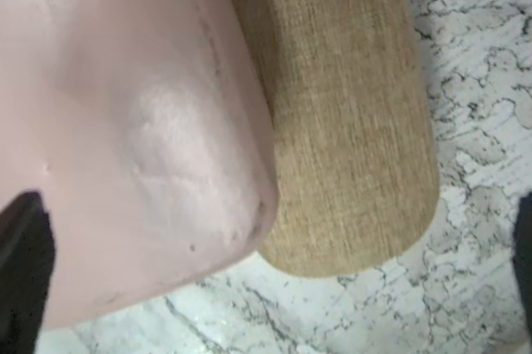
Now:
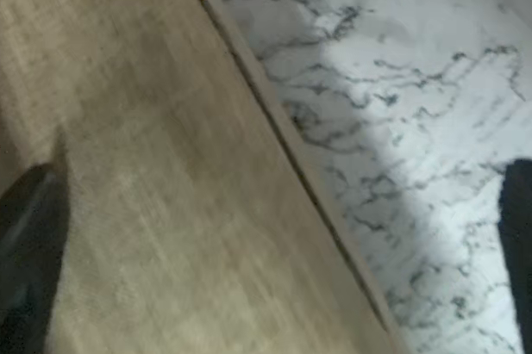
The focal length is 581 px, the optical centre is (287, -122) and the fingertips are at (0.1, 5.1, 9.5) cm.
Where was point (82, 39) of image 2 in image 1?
out of view
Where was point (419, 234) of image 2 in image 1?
[455, 48]
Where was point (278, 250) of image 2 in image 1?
out of view
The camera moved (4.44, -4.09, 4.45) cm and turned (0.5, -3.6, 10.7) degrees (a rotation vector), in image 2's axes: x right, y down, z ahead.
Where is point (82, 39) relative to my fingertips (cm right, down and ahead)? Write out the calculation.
In image 1: out of view, so can't triangulate
Estimated depth ≈ 10.2 cm
Right of the camera ≈ -3.6 cm
Down from the camera ≈ 2.6 cm
Offset = (right, down, depth) - fingertips = (-3.6, 2.6, 10.2) - (0.1, 5.1, 9.5) = (-3.7, -2.5, 0.7) cm
Between the fingers? no
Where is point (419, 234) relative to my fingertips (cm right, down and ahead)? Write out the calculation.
In image 1: (455, 48)
Lens distortion: small
Corrected for the turn = (455, 48) rotated by (-0.5, 3.6, -10.7) degrees = (526, 19)
Parallax in y = 19 - 234 = -215 px
Pixels from centre = 19 - (-122) = 141 px
Depth = (focal length × move down - pixels from centre × move ahead) / parallax = (581 × (-4.09) - 141 × 4.45) / (-215) = (-2376.29 - 627.45) / (-215) = -3003.74 / (-215) = 14.0 cm
Right of the camera ≈ 3.2 cm
Down from the camera ≈ 8.0 cm
Offset = (right, down, depth) - fingertips = (3.2, 8.0, 14.0) - (0.1, 5.1, 9.5) = (3.1, 2.9, 4.5) cm
Between the fingers? no
